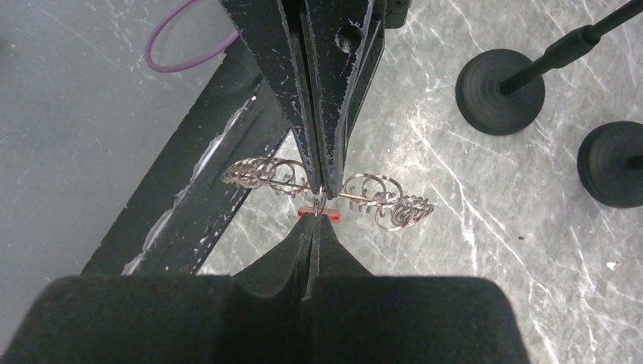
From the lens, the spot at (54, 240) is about 40.4 centimeters away.
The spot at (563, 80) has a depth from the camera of 42.6 centimeters.
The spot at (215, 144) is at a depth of 41.2 centimeters.
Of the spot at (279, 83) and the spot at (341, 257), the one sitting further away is the spot at (279, 83).
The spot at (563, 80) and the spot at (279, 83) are 46.0 centimeters apart.
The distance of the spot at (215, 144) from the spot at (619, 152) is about 50.3 centimeters.
